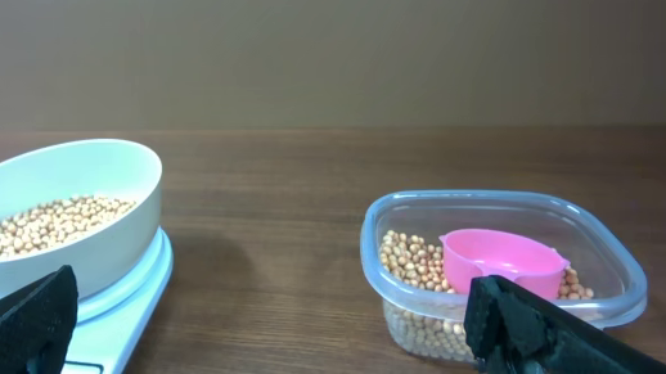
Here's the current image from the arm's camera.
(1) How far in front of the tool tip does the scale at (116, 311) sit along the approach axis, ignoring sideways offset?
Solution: About 0.152 m.
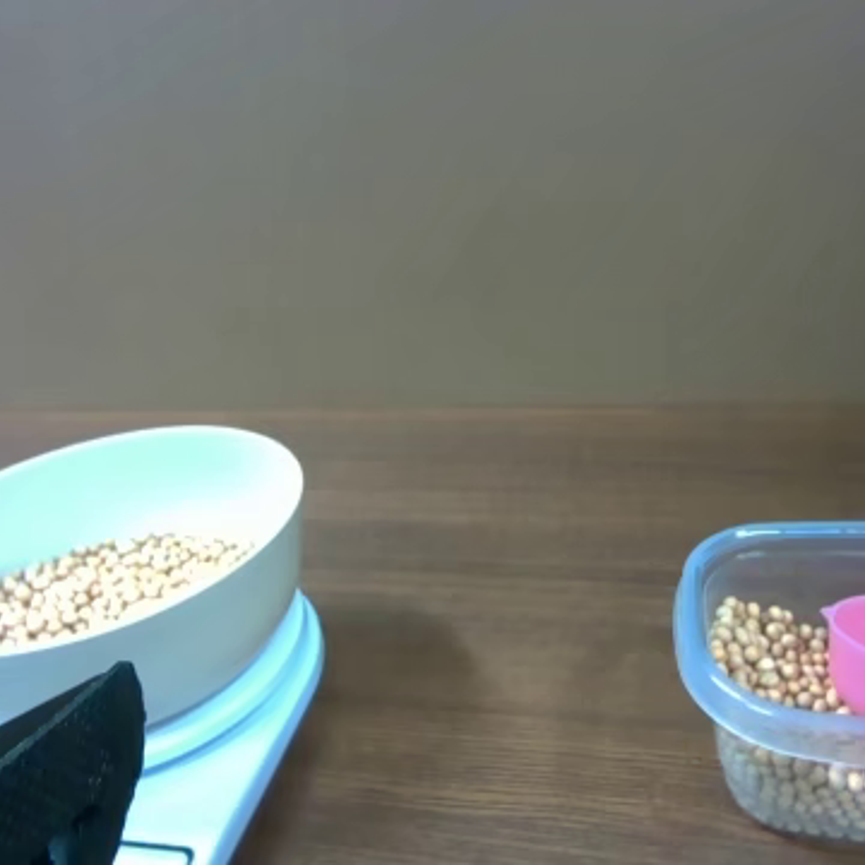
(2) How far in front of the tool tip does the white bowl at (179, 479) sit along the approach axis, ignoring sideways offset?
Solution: About 0.276 m.
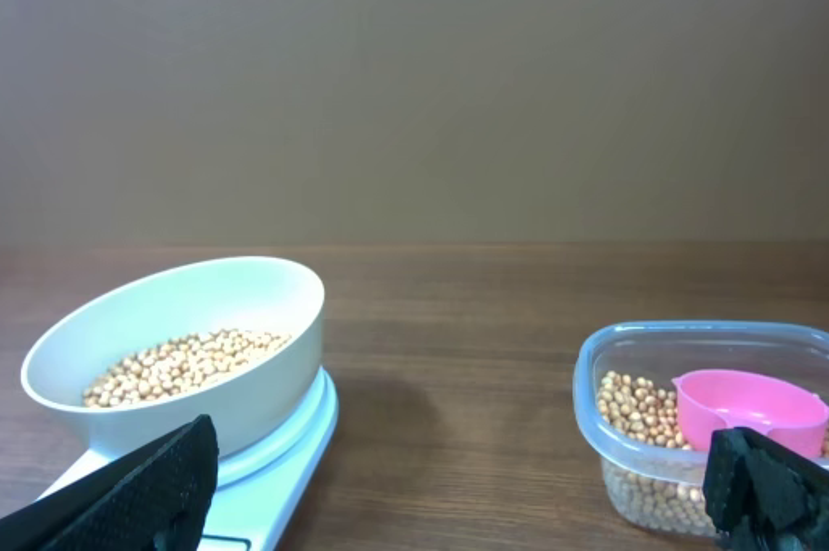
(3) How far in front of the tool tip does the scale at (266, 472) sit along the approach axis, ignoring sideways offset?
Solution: About 0.152 m.
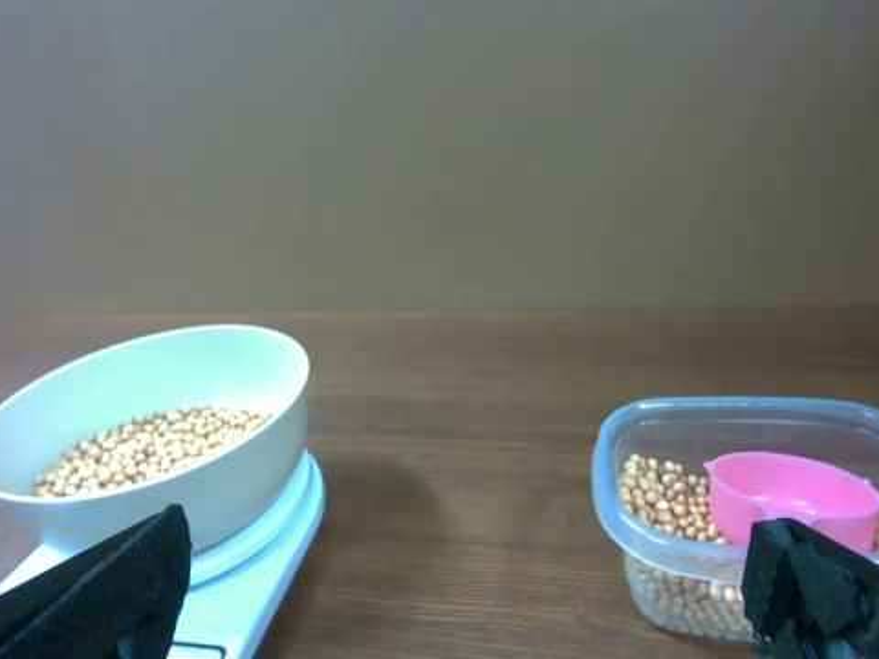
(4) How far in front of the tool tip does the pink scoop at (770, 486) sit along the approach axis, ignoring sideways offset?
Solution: About 0.176 m.
